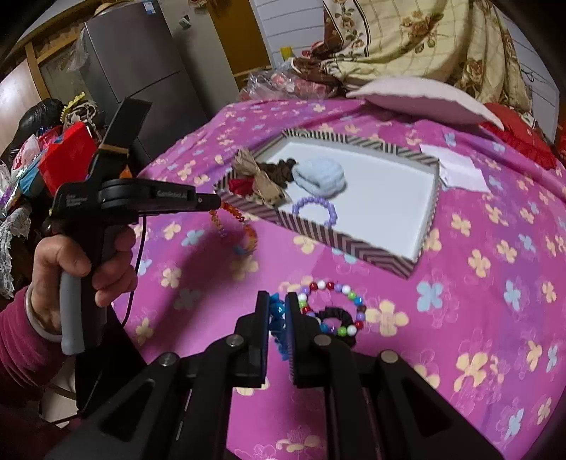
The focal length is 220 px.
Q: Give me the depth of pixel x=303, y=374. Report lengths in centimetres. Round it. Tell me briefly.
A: From where the picture was taken, pixel x=303, y=374 is about 7 centimetres away.
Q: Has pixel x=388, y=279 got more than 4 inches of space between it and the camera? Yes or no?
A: yes
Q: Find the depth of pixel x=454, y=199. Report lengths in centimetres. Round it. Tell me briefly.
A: Pixel x=454, y=199 sits 25 centimetres from the camera.
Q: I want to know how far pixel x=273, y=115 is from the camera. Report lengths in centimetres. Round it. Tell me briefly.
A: Pixel x=273, y=115 lies at roughly 64 centimetres from the camera.
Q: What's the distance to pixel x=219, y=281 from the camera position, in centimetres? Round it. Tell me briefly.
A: The z-distance from the camera to pixel x=219, y=281 is 27 centimetres.
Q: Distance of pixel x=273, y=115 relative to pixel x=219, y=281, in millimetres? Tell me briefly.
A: The direct distance between pixel x=219, y=281 and pixel x=273, y=115 works out to 610 millimetres.
